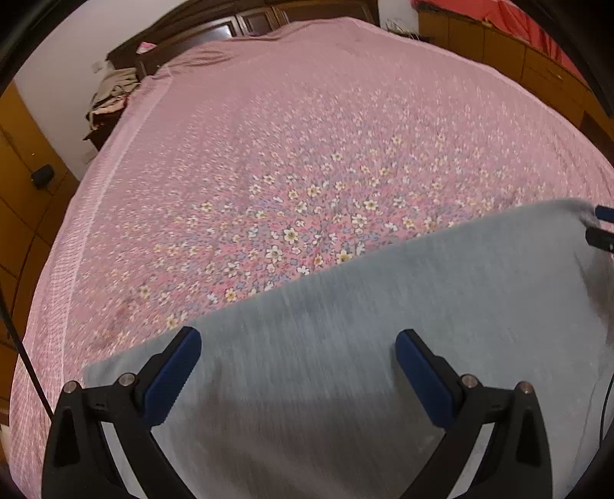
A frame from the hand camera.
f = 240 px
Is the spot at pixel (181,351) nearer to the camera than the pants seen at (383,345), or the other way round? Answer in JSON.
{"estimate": "spot at pixel (181,351)"}
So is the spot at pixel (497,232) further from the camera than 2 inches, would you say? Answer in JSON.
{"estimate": true}
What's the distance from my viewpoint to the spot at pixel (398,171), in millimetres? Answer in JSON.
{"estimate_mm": 179}
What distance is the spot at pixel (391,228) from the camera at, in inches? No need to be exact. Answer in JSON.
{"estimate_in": 6}
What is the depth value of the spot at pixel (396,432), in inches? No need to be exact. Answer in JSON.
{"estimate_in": 4}
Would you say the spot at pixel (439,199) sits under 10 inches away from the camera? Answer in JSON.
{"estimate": true}
